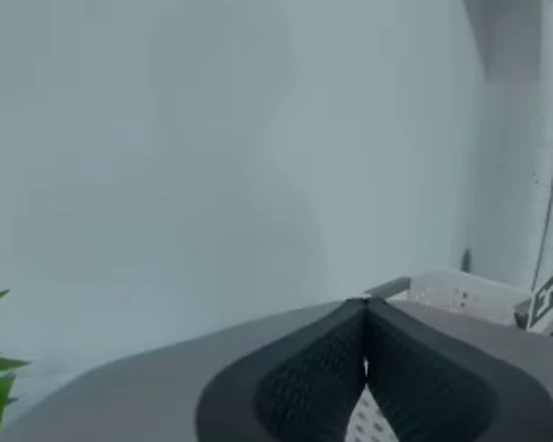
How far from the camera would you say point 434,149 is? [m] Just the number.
0.803
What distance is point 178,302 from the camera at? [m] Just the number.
0.529
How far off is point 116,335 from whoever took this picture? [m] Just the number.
0.487
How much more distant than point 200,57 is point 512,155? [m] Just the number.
0.437
